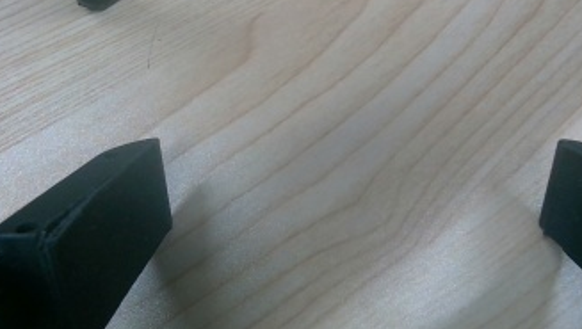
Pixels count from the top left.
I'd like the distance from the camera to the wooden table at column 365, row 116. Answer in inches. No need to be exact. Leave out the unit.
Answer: 3
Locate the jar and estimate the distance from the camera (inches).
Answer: No jar in this image
